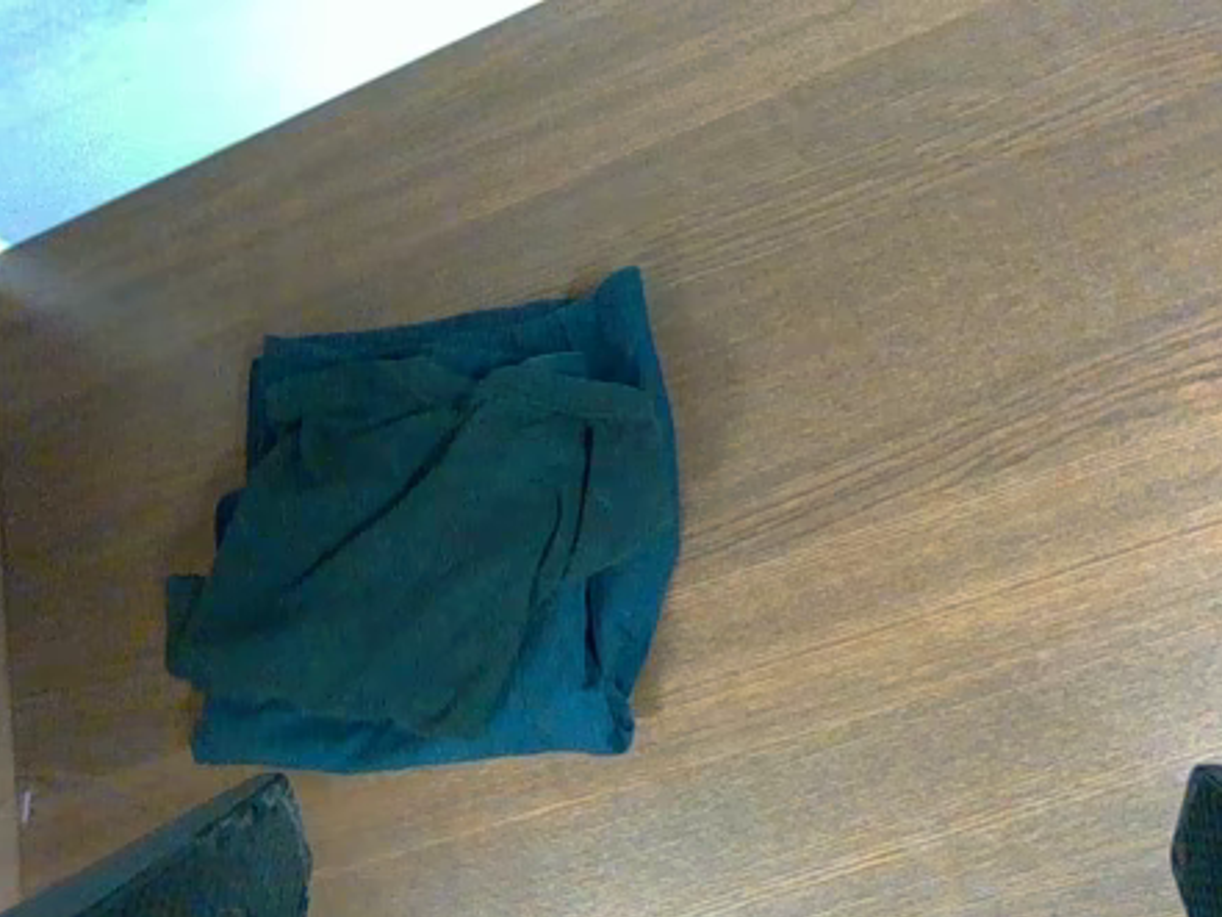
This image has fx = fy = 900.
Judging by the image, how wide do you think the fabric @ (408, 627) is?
Approximately 23.7 centimetres
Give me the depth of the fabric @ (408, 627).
Approximately 44.2 centimetres
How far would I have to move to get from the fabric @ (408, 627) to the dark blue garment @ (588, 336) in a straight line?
Approximately 19.1 centimetres
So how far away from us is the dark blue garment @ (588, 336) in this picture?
Approximately 52.0 centimetres
